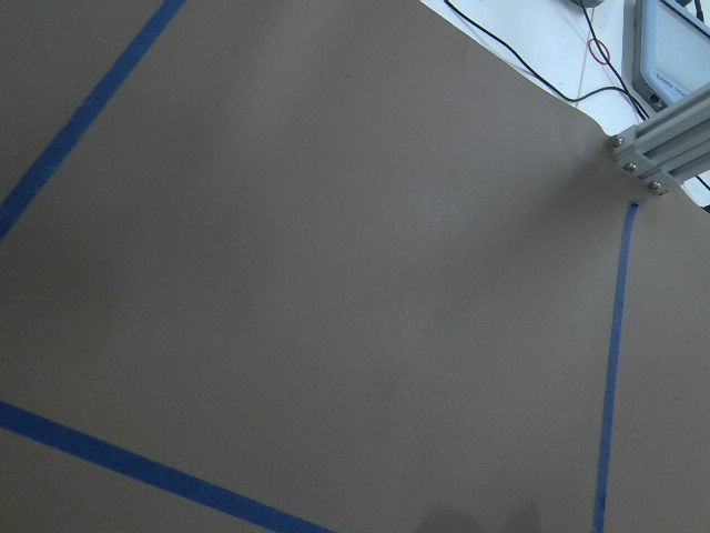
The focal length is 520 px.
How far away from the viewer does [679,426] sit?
0.409 metres

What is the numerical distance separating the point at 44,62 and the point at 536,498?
391mm

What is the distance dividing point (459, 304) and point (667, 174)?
0.858ft

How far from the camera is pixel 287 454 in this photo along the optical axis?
0.899 ft

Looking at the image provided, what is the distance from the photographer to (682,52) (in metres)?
0.771

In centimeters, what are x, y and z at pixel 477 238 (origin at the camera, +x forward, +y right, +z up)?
(37.9, 9.0, 2.3)

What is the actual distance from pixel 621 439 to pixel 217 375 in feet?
0.973

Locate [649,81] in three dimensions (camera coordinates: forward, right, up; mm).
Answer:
(713, 407, 260)

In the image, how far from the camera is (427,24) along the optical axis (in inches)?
16.86

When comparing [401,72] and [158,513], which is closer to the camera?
[158,513]

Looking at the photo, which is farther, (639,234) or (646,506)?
(639,234)

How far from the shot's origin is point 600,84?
703 millimetres

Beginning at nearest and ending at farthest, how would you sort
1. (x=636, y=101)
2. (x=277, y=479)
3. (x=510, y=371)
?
(x=277, y=479)
(x=510, y=371)
(x=636, y=101)

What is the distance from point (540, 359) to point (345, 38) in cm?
27.5

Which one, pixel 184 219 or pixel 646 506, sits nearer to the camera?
pixel 184 219

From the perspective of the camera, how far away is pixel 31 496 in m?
0.222

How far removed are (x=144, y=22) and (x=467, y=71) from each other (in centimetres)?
25.1

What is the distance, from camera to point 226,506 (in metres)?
0.254

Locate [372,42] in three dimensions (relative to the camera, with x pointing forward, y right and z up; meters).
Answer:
(0.395, 0.013, 0.173)

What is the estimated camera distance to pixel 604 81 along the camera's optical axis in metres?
0.708

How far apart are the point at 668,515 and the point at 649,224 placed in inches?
9.70

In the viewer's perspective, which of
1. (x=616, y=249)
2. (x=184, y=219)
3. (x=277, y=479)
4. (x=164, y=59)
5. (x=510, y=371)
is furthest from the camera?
(x=616, y=249)

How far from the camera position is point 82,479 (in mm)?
232
